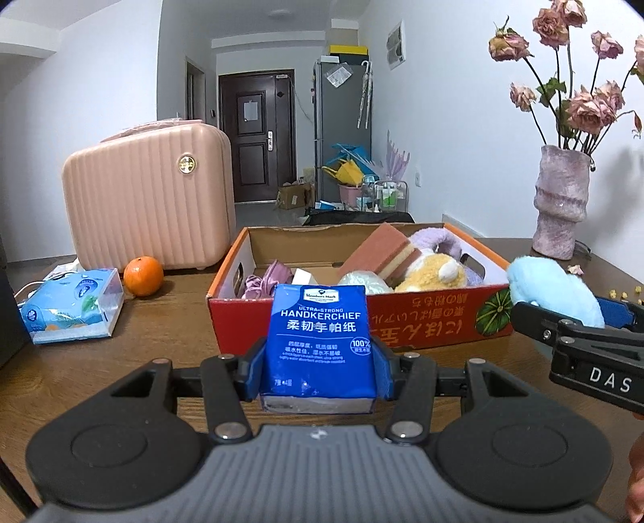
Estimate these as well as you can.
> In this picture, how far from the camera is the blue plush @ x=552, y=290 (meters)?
about 0.142 m
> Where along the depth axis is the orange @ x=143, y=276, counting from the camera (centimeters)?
about 37.3 cm
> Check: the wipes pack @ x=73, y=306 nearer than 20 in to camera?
yes
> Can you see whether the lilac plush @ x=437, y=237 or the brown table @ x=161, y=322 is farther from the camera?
the lilac plush
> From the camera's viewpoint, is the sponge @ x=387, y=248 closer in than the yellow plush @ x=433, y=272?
no
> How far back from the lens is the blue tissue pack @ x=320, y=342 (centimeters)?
about 13.7 cm
